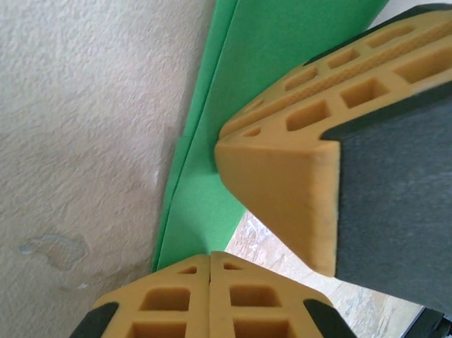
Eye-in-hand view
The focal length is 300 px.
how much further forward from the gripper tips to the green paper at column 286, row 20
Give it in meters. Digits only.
0.028
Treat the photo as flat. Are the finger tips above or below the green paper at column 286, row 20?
below
